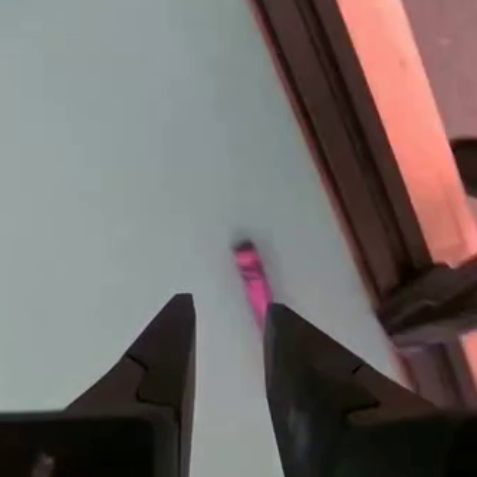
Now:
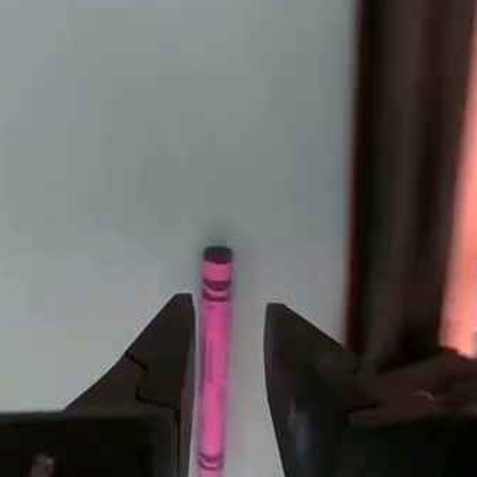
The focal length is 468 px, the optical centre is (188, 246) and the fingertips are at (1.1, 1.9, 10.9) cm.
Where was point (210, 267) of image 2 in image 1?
[240, 257]
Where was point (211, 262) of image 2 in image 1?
[241, 252]
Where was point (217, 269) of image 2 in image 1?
[246, 257]
